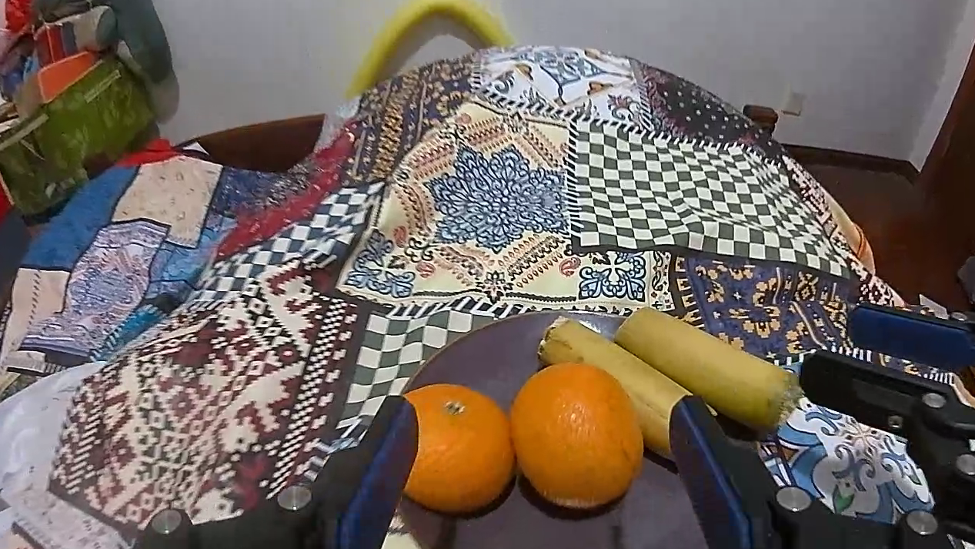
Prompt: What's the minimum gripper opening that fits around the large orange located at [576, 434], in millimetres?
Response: ~54 millimetres

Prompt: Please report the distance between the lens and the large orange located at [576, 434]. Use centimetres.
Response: ~18.6 centimetres

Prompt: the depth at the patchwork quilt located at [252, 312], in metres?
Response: ~0.265 metres

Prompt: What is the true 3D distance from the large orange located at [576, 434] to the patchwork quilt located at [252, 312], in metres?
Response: ~0.222 metres

